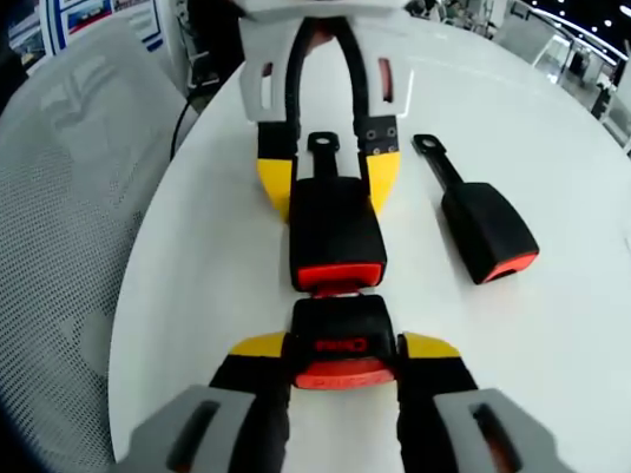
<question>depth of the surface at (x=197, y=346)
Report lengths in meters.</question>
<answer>0.126 m</answer>
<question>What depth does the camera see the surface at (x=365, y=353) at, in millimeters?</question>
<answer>93 mm</answer>
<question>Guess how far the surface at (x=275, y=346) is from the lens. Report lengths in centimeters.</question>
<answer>9.3 cm</answer>
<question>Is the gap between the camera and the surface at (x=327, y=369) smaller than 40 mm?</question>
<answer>no</answer>
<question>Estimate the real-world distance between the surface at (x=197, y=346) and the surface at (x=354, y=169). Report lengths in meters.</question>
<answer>0.172 m</answer>
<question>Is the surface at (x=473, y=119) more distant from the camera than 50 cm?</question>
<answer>no</answer>
